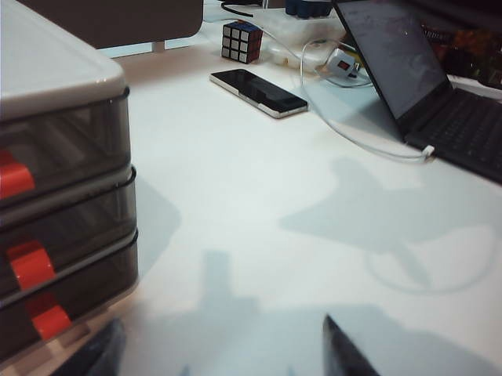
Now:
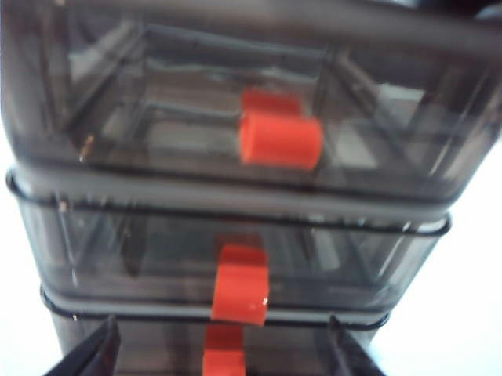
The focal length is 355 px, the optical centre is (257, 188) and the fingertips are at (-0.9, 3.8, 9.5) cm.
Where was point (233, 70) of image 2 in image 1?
out of view
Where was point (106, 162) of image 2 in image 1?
out of view
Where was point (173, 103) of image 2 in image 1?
out of view
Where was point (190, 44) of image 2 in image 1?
out of view
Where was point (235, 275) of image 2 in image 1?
[23, 263]
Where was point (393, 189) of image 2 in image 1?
[98, 170]
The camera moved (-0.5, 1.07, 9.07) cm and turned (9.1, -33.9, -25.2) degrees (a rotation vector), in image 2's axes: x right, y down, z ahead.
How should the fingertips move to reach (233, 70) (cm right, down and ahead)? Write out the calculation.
Same point in image 1: out of view, so can't triangulate
Depth ≈ 8.3 cm
Right of the camera = (x − centre x) × depth ÷ focal length = (233 − 257) × 8.3 ÷ 355 = -0.6 cm
Down from the camera = (y − centre y) × depth ÷ focal length = (70 − 188) × 8.3 ÷ 355 = -2.8 cm
From the fingertips = (right, down, depth) − fingertips = (-0.6, -2.8, 8.3) − (-0.9, 3.8, 9.5) = (0.3, -6.6, -1.2) cm
Would closing now pinch that exact spot? no
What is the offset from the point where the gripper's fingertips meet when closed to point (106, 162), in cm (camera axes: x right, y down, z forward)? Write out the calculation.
Same point in image 1: out of view, so can't triangulate
Depth ≈ 9.2 cm
Right of the camera = (x − centre x) × depth ÷ focal length = (106 − 257) × 9.2 ÷ 355 = -3.9 cm
Down from the camera = (y − centre y) × depth ÷ focal length = (162 − 188) × 9.2 ÷ 355 = -0.7 cm
From the fingertips = (right, down, depth) − fingertips = (-3.9, -0.7, 9.2) − (-0.9, 3.8, 9.5) = (-3.0, -4.5, -0.3) cm
Would closing now pinch that exact spot? no
